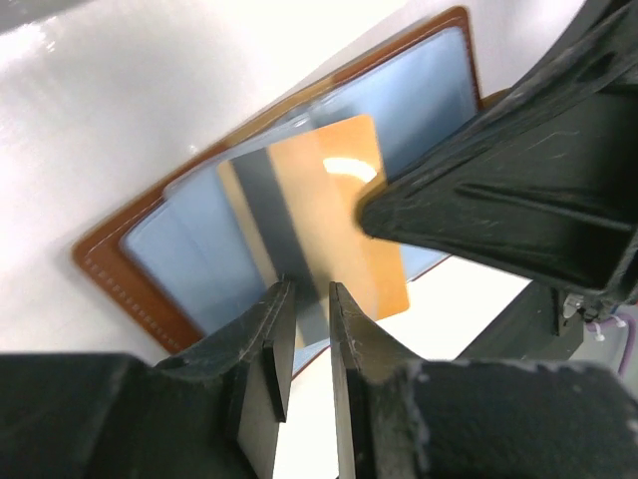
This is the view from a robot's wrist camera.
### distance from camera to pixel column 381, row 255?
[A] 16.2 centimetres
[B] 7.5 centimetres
[A]

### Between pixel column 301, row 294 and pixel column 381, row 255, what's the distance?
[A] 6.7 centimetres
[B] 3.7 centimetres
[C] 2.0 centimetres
[B]

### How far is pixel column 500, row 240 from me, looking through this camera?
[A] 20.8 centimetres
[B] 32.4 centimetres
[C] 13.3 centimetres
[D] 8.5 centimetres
[C]

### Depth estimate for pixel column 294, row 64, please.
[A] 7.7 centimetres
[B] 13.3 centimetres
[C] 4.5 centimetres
[B]

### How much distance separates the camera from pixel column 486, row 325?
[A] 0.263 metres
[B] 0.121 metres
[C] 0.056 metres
[A]

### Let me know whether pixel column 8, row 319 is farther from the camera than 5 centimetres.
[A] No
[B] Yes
[B]

